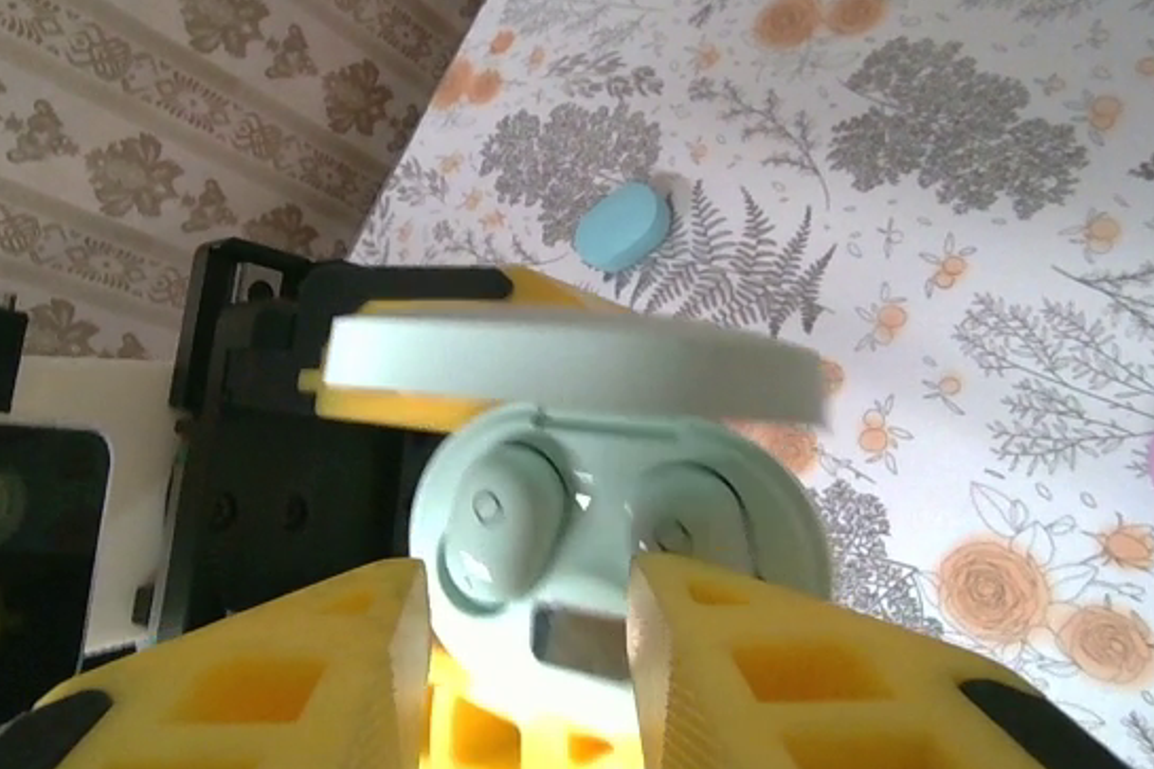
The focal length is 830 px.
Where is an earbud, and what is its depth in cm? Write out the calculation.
Pixel: (505, 522)
Edges: (478, 602), (529, 447)
Size in the image = √((529 − 478)² + (602 − 447)²) = 163 px
Actual size ≈ 2.2 cm
Distance = focal length × actual size / size in the image = 830 × 2.2 / 163 = 11.2 cm
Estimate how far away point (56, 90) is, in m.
0.570
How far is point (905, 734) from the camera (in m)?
0.058
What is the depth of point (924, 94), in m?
0.431
